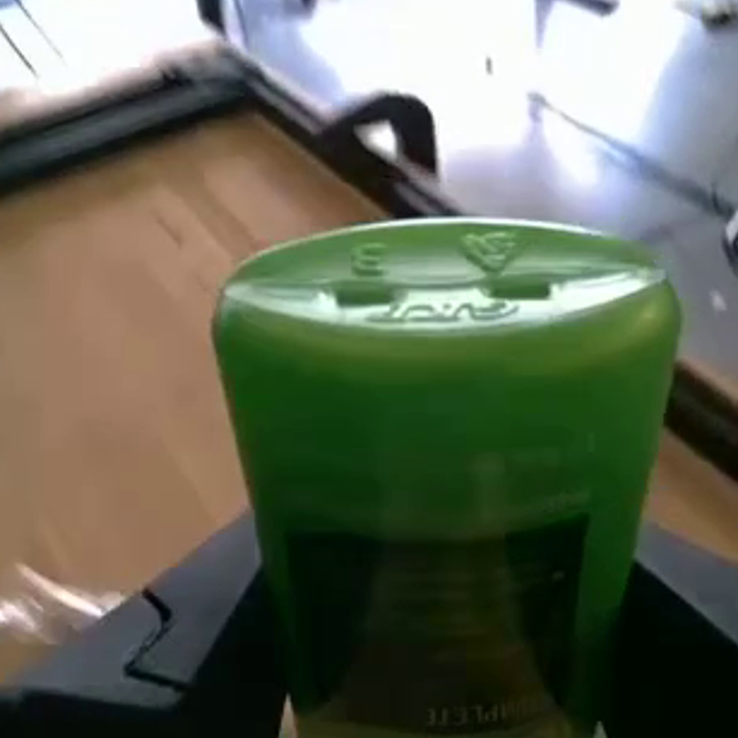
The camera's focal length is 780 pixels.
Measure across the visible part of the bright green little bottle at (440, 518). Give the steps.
Actual span ~ 3.7 cm
Endpoints: (256, 518), (640, 518)
Span in the image = 640 - 256 = 384 px
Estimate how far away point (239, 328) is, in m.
0.067
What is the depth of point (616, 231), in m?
1.856
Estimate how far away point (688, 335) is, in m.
1.591
